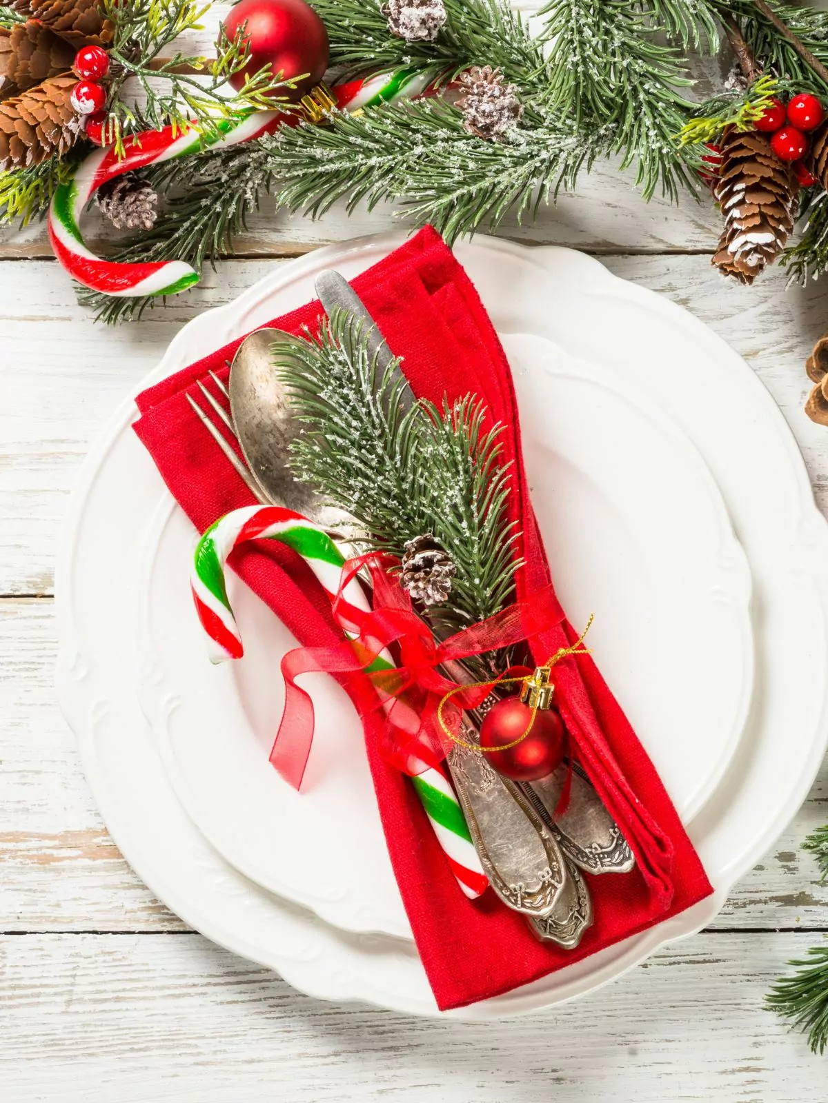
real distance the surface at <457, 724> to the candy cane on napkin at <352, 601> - 0.052 metres
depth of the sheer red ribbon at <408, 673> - 0.400 metres
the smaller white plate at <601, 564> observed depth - 0.430 metres
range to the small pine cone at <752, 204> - 0.396 metres
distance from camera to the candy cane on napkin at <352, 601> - 0.406 metres
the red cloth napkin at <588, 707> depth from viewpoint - 0.399 metres
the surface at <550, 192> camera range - 0.452 metres
